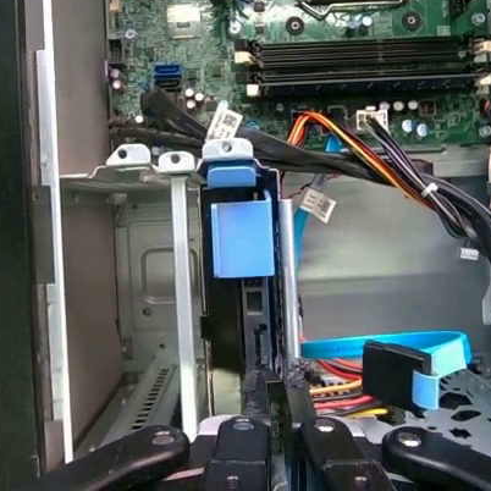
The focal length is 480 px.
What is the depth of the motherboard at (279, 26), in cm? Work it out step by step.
Physical span ≈ 24.4 cm
Opposite edges: (108, 26), (487, 26)
Span in the image = 487 - 108 = 379 px
Depth = focal length * physical span / span in the image = 480 * 24.4 / 379 = 30.9 cm
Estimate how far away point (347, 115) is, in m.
0.302
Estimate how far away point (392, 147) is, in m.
0.260
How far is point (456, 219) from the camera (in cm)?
24.9
